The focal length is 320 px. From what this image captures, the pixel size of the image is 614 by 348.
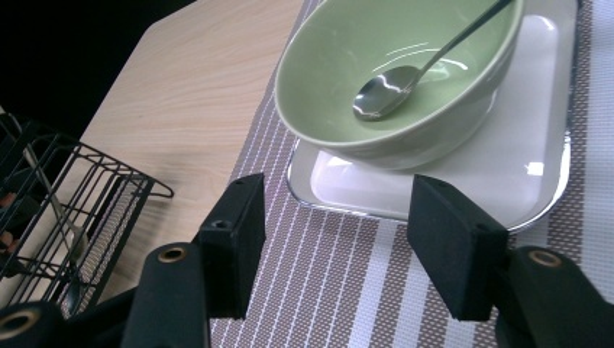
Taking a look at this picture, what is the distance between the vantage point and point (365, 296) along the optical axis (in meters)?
0.169

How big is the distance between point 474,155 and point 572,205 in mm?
47

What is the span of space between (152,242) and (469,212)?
30.8 centimetres

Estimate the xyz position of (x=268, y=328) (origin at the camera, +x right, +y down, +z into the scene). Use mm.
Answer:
(-23, 95, 194)

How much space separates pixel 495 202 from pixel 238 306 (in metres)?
0.134

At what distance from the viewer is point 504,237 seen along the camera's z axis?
0.219 feet

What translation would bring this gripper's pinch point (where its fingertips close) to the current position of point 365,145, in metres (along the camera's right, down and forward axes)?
(0.016, -0.020, 0.018)

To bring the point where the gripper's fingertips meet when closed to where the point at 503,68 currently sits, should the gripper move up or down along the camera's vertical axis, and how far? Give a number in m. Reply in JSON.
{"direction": "up", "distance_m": 0.050}

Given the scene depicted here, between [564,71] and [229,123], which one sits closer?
[564,71]

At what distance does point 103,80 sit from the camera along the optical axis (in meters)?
1.128

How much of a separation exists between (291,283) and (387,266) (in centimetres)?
6.3

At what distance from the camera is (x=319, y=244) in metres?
0.200

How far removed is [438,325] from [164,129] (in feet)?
1.266

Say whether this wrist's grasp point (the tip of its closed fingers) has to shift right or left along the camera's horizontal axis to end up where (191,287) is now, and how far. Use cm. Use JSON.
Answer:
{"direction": "left", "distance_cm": 3.0}

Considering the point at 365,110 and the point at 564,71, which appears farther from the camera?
the point at 365,110

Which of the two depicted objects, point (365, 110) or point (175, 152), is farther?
point (175, 152)

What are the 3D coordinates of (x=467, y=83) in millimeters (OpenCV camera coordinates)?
(91, -52, 177)

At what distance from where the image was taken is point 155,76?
0.523 meters

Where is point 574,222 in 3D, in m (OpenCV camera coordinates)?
(0.115, 0.020, 0.133)

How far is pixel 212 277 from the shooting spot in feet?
0.242

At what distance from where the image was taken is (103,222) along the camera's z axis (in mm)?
304

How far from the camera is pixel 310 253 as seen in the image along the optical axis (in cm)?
20.1

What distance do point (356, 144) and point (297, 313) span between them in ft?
0.375

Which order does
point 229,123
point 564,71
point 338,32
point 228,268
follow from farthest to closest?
point 229,123, point 338,32, point 564,71, point 228,268

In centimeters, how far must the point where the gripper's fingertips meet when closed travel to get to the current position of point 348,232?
8.6

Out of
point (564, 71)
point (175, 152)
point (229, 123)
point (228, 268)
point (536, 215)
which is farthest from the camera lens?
point (175, 152)

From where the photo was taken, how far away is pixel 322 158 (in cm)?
22.7
